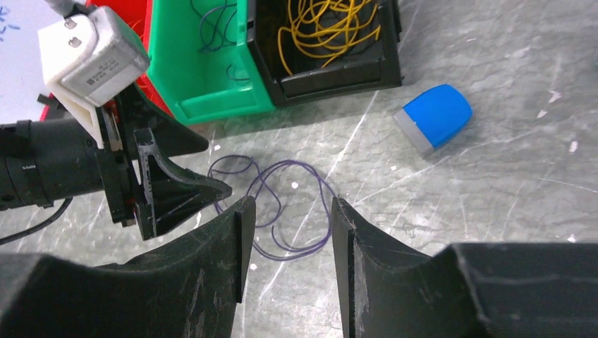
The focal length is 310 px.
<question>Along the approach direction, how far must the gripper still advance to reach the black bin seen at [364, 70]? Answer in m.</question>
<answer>Roughly 0.144 m</answer>
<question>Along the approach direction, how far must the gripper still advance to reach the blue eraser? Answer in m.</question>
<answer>Roughly 0.107 m</answer>
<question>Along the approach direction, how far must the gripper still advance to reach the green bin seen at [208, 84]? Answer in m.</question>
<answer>Roughly 0.237 m</answer>
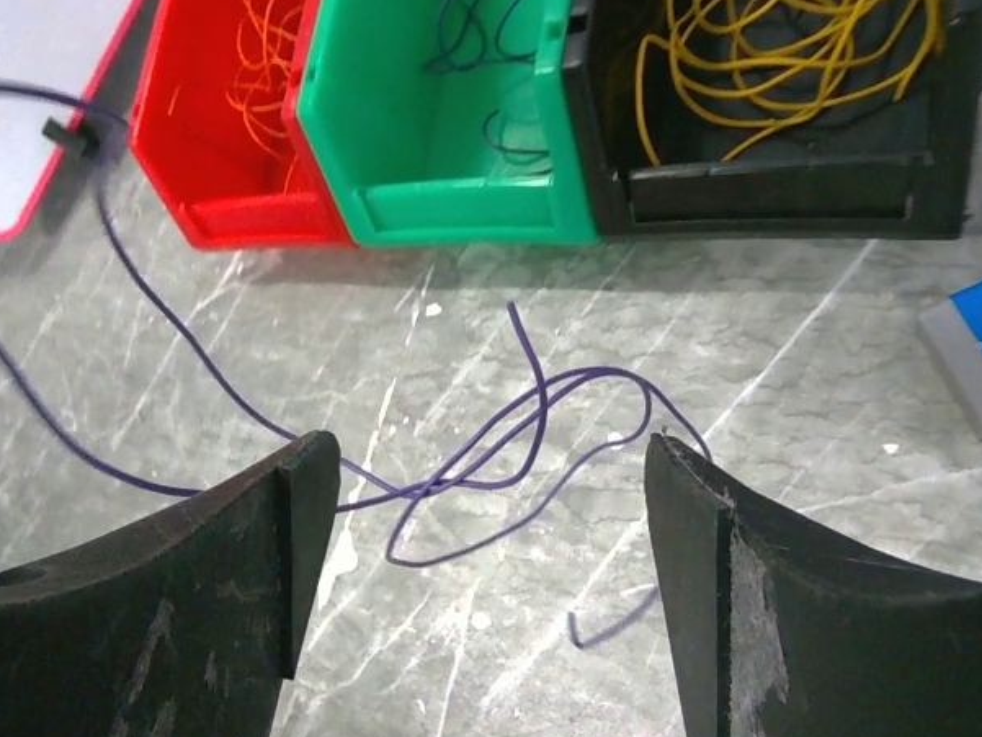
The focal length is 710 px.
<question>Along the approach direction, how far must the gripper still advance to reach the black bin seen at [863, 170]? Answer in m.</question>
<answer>Roughly 0.103 m</answer>
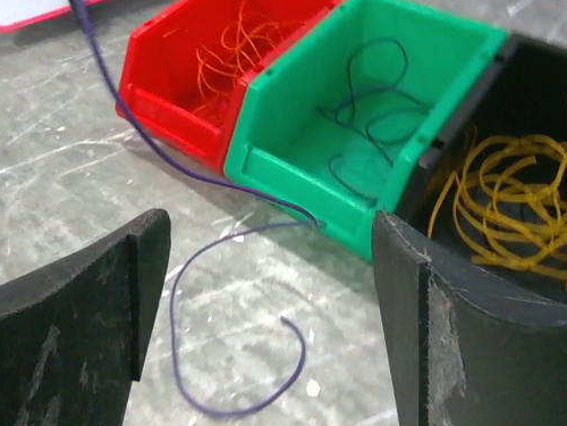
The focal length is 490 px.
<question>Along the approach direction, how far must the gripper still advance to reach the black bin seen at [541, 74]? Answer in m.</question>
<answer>Roughly 0.180 m</answer>
